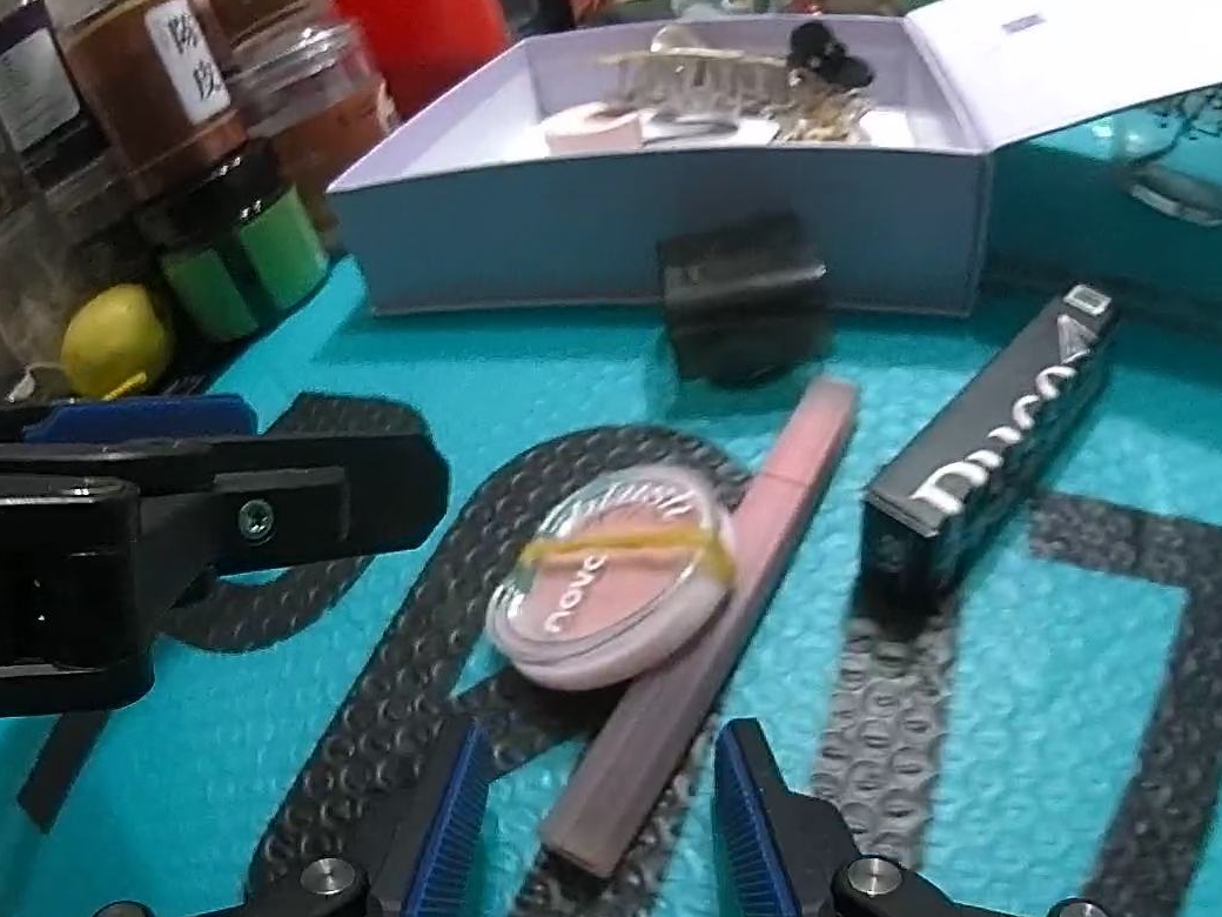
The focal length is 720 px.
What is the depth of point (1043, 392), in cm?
14.3
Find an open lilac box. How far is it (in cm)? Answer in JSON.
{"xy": [538, 229], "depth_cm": 22.5}
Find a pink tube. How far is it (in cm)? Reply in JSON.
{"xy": [711, 637], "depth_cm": 13.7}
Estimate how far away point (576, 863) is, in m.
0.120
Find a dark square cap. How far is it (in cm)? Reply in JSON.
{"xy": [740, 308], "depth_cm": 17.8}
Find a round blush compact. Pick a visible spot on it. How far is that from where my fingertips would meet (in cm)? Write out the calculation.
Where the fingertips would meet: pixel (607, 744), depth ≈ 12.9 cm
Round blush compact: pixel (617, 584), depth ≈ 14.0 cm
Forward = object depth - fingertip depth = 14.0 - 12.9 = 1.1 cm
Right of the fingertips ≈ 0.2 cm
Down from the fingertips ≈ -2.9 cm
Total distance = √(forward² + right² + down²) = √(1.1² + 0.2² + (-2.9)²) = 3.1 cm
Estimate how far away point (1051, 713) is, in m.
0.123
